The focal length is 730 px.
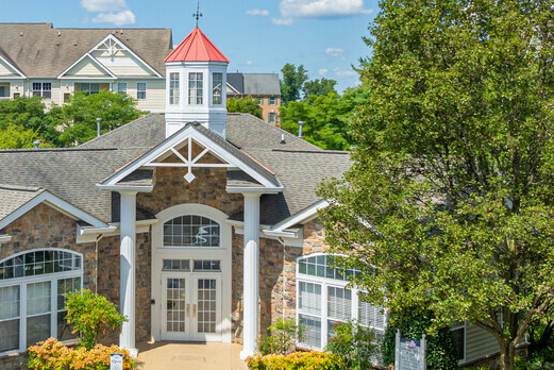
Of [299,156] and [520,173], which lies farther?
[299,156]

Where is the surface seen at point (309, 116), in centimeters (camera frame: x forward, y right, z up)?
(6456, 266, 597)

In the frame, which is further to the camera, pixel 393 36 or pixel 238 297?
pixel 238 297

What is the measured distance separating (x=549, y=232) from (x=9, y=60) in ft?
175

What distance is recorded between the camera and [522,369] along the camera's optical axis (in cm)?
1824

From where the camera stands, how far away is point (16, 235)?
59.3 ft

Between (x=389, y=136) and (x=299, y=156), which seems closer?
(x=389, y=136)

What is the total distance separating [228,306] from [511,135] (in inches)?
405

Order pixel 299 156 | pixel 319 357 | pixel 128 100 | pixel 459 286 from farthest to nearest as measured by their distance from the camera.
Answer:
1. pixel 128 100
2. pixel 299 156
3. pixel 319 357
4. pixel 459 286

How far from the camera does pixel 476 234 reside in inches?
548

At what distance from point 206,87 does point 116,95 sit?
90.3 ft

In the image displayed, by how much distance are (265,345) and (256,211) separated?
141 inches

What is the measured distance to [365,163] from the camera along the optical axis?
15.4m

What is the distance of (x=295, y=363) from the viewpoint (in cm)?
1887

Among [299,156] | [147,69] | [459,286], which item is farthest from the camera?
[147,69]

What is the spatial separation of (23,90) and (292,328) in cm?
4640

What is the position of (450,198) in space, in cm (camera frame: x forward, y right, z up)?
(1557, 341, -25)

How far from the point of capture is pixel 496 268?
572 inches

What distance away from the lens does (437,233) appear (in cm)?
1669

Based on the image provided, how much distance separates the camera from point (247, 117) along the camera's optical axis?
28.2 m

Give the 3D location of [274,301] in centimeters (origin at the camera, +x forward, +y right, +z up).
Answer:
(2067, -12, -321)

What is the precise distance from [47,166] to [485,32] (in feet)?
42.5

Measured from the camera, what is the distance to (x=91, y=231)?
1955 cm
